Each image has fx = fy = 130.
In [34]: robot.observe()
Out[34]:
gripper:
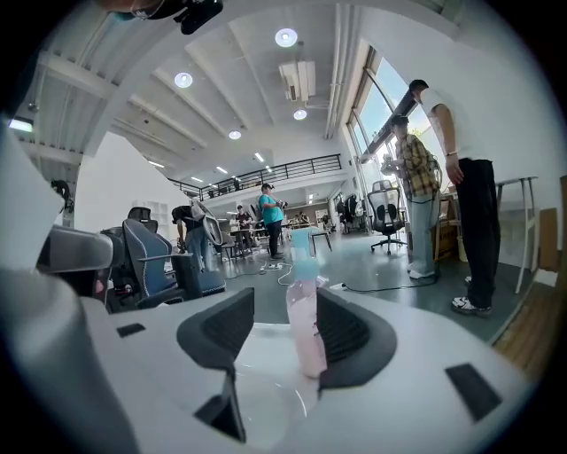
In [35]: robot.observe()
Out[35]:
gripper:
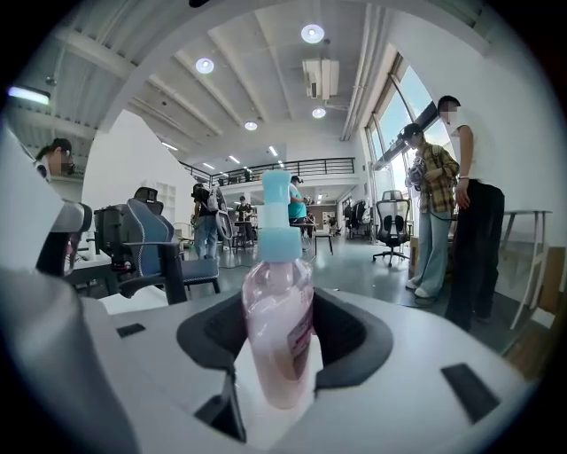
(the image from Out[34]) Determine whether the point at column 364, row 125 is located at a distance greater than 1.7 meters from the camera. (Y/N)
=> Y
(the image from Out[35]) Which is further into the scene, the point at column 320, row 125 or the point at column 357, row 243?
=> The point at column 320, row 125
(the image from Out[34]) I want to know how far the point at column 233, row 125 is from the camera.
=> About 5.08 meters
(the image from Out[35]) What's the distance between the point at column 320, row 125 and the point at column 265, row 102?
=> About 2.56 meters
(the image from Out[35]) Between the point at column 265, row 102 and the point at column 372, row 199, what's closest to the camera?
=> The point at column 372, row 199
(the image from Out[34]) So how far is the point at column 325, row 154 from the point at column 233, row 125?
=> About 4.44 meters
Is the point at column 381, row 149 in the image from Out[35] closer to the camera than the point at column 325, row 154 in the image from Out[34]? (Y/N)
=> Y
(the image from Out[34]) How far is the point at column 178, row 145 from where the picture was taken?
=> About 5.13 meters
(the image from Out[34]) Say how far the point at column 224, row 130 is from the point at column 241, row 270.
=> About 6.32 meters
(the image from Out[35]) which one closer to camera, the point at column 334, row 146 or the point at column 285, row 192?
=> The point at column 285, row 192
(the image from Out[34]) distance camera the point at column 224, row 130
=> About 5.23 meters
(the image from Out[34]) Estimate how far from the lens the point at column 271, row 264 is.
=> About 2.37 meters
